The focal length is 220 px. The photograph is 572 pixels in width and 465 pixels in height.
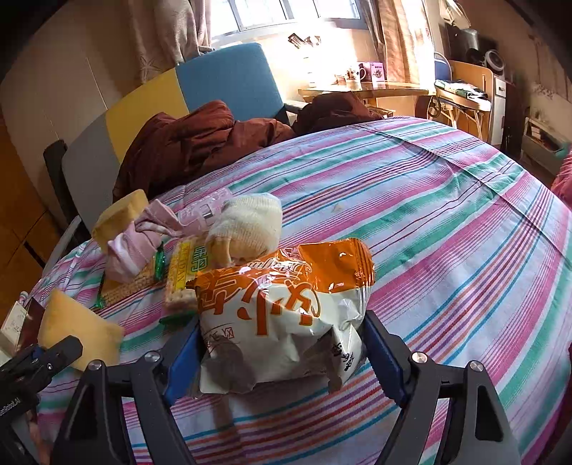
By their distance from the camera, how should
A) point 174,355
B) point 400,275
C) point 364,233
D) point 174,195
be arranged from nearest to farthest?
point 174,355 → point 400,275 → point 364,233 → point 174,195

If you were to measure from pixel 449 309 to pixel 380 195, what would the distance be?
14.0cm

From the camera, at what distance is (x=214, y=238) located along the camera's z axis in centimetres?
15.9

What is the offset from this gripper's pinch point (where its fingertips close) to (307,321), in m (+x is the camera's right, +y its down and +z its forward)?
(0.007, -0.009, -0.046)

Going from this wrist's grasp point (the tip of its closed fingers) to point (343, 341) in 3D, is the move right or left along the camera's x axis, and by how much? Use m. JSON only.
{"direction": "right", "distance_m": 0.023}

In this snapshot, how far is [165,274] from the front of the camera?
20.6 cm

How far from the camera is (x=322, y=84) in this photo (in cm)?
89.7

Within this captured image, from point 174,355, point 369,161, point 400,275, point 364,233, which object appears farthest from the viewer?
point 369,161

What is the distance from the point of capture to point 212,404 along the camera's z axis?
107 mm

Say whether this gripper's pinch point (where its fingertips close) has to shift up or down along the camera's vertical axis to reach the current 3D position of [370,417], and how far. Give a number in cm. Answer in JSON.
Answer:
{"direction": "down", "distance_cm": 5.0}

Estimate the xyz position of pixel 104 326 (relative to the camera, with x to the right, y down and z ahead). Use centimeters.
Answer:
(-16.3, 6.7, 13.8)

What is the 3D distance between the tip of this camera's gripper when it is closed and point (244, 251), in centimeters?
6.0

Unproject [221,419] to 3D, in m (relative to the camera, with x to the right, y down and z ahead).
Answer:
(-0.038, 0.100, 0.099)

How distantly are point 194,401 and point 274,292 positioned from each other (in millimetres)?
100

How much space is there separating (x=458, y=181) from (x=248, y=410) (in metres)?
0.306

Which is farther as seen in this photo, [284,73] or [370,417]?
[284,73]

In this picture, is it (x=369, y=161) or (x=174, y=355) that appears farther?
(x=369, y=161)

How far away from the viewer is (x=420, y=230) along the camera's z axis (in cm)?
16.5

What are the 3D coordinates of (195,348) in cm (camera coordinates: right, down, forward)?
(-4.0, 4.4, 8.6)

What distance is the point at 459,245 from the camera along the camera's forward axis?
0.466 ft

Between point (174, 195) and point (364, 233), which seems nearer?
point (364, 233)

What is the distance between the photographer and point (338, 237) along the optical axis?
0.185m

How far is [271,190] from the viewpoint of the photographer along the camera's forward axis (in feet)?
0.866

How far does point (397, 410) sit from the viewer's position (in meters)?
0.082

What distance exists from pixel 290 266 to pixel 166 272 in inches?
6.51

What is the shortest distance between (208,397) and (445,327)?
15.5cm

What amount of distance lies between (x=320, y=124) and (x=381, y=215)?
1.016 feet
